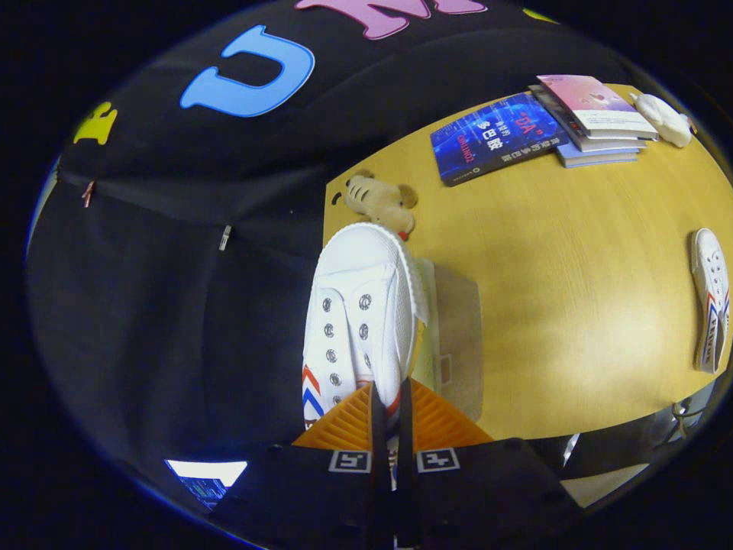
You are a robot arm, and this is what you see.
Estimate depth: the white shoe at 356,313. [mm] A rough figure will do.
149

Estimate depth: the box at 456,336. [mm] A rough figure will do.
283

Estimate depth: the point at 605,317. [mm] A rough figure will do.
221

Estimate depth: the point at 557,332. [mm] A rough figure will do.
277

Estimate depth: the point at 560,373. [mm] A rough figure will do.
254

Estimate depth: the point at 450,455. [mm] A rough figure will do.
57

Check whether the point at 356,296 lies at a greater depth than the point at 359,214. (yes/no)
No.

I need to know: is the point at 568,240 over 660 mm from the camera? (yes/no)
No.

